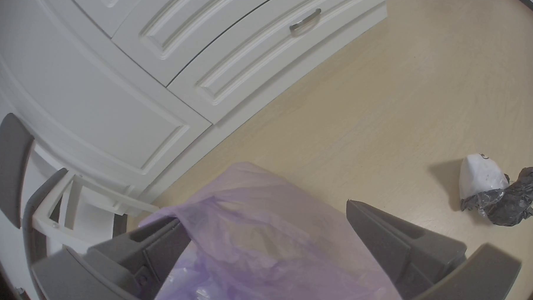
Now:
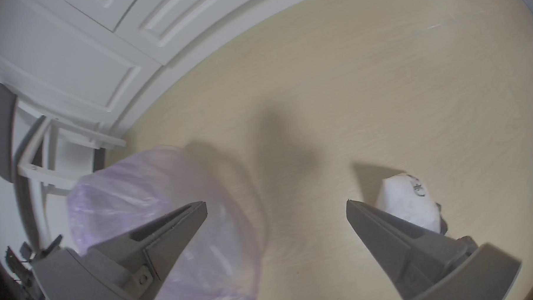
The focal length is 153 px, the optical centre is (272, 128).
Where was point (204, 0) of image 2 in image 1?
[258, 61]
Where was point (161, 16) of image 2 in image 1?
[218, 75]
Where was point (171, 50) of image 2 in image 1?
[223, 109]
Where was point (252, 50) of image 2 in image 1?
[303, 102]
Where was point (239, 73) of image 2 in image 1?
[299, 123]
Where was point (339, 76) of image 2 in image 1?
[390, 107]
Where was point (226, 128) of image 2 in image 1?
[302, 175]
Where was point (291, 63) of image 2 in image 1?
[346, 106]
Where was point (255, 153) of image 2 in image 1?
[344, 189]
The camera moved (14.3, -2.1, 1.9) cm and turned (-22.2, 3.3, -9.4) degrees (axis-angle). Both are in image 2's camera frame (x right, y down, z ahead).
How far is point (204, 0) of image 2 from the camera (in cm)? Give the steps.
Same point in image 1: (258, 61)
Lens distortion: too large to triangulate
Depth ≈ 27.4 cm
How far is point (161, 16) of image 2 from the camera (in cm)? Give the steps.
Same point in image 1: (218, 75)
Lens distortion: too large to triangulate
Depth ≈ 26.3 cm
